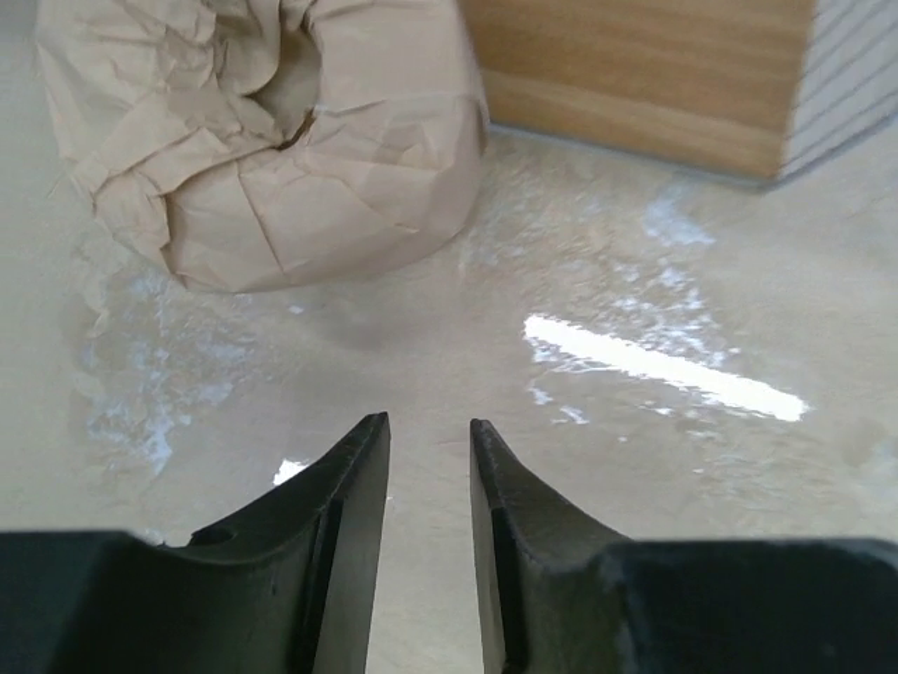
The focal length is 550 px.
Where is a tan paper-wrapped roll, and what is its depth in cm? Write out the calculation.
Position in the image: (178, 97)
Opposite edges: (59, 146), (483, 146)
Span in the image = 483 − 59 = 424 px
Physical span ≈ 10.3 cm
Distance = focal length × physical span / span in the image = 550 × 10.3 / 424 = 13.4 cm
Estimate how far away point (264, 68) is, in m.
0.14
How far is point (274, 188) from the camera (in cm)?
12.6
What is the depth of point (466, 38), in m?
0.13
